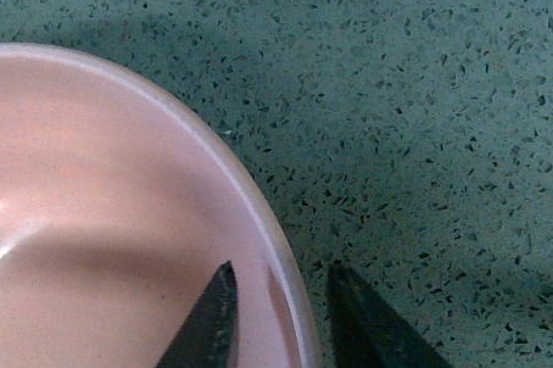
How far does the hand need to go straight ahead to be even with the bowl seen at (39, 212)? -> about 39 mm
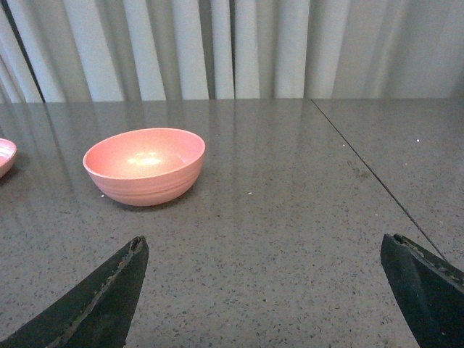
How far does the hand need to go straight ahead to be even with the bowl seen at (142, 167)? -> about 267 mm
